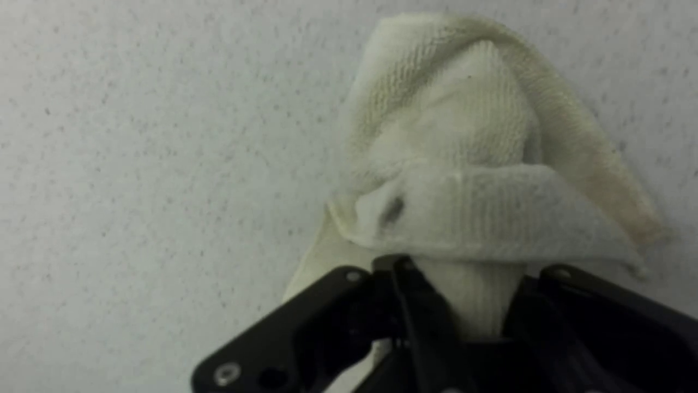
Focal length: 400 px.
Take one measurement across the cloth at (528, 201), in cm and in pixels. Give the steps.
Actual span ≈ 14.0 cm
Opposite edges: (345, 146), (654, 239)
Span in the image = √((654 - 345)² + (239 - 146)²) = 323 px
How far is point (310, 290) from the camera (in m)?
0.112
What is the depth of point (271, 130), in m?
0.185
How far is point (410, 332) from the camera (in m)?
0.091
